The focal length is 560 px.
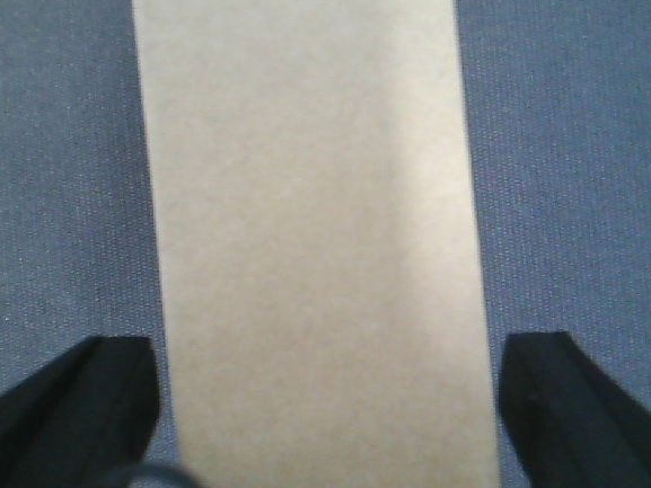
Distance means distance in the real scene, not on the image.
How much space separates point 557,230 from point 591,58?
0.240ft

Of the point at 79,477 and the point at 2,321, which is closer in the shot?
the point at 79,477

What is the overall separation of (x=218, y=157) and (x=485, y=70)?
170 millimetres

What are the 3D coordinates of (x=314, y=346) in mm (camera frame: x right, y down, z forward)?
(-2, 18, 97)

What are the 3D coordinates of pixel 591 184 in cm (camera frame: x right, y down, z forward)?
(11.1, -2.5, 23.5)

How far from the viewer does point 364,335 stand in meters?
0.097

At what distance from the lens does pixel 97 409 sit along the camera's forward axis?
0.274 feet

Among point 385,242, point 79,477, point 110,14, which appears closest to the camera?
point 79,477

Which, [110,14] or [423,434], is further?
[110,14]

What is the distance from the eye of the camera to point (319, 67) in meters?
0.098

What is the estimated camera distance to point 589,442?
7.6cm

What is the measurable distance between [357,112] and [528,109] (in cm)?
16.0

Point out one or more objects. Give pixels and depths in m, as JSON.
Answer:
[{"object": "package", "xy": [311, 191], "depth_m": 0.097}]

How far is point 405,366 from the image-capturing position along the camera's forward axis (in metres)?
0.098

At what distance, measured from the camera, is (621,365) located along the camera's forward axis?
240 millimetres

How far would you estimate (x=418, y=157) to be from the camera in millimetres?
99

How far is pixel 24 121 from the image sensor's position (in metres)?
0.238

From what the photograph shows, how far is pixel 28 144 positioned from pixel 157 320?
0.094 m
